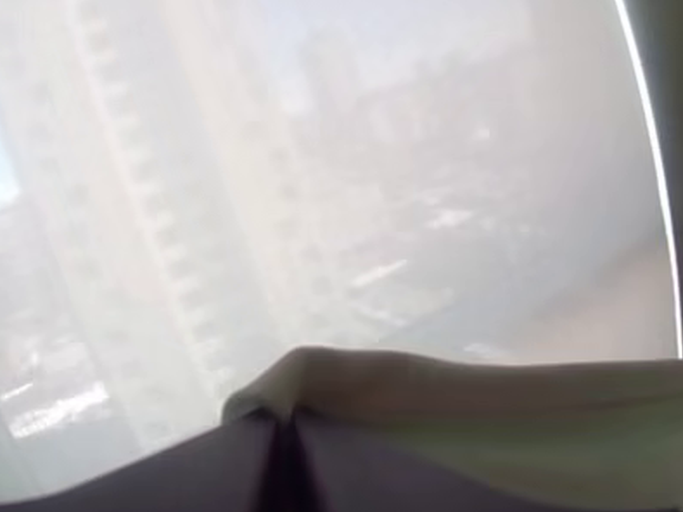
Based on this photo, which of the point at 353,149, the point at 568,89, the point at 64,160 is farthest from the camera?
the point at 568,89

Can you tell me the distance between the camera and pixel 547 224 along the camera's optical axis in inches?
38.84

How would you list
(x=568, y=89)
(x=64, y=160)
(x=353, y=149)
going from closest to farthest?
(x=64, y=160) → (x=353, y=149) → (x=568, y=89)

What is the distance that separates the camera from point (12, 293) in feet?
2.078

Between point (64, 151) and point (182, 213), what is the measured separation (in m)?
0.165

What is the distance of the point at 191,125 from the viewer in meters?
0.711

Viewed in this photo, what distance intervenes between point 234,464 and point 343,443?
0.055ft

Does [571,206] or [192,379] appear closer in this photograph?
[192,379]

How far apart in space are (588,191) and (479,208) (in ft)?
0.882

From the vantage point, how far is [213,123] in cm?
72.3

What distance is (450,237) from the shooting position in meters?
0.897

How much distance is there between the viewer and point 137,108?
26.73 inches

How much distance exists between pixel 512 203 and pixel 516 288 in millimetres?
140

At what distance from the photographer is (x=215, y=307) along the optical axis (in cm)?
74.7

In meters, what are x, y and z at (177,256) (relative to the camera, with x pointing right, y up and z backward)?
(-0.203, -0.001, -0.719)

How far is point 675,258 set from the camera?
3.885ft

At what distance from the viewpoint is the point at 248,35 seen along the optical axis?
0.731 metres

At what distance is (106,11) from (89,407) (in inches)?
19.57

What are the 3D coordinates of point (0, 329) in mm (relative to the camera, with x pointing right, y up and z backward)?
(-407, -88, -629)

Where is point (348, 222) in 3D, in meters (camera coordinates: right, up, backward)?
(0.010, 0.046, -0.818)

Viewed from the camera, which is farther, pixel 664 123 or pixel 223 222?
pixel 664 123

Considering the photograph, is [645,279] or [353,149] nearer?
[353,149]

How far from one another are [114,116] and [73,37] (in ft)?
0.375
